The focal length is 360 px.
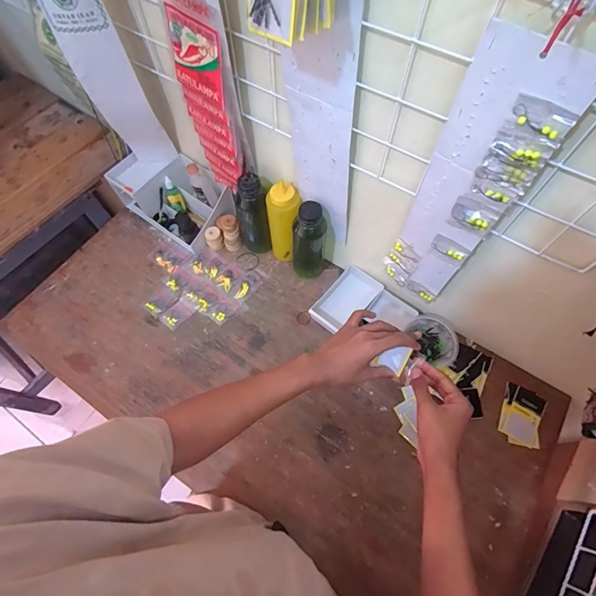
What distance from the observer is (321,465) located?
0.602 m

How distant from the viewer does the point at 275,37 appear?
31.1cm

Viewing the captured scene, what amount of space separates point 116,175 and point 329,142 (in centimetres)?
51.9

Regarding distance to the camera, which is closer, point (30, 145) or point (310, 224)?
point (310, 224)

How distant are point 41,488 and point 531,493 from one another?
2.216 ft

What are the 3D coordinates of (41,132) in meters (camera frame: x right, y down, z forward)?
(-0.579, -0.374, 0.805)

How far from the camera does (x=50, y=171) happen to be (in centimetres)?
76.8

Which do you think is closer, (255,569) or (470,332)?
(255,569)

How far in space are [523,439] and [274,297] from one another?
1.673 feet

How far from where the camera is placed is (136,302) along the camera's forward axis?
2.430 ft

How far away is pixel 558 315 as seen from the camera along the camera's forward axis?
508 mm

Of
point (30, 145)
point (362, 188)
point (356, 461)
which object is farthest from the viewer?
point (30, 145)

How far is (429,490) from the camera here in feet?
1.353

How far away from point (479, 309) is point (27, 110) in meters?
1.081

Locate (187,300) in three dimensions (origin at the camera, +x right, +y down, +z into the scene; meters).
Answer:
(-0.226, 0.006, 0.727)

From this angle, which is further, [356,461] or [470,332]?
[470,332]

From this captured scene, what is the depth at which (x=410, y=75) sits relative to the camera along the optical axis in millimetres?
366

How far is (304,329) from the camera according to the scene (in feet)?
2.294

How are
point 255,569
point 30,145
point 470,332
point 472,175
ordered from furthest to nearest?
point 30,145, point 470,332, point 472,175, point 255,569

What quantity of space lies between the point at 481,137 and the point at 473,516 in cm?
55.9

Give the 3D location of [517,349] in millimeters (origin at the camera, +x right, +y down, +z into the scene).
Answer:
(390, 91, 632)

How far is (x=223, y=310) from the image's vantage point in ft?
2.319

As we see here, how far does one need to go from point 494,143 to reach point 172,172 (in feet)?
2.111
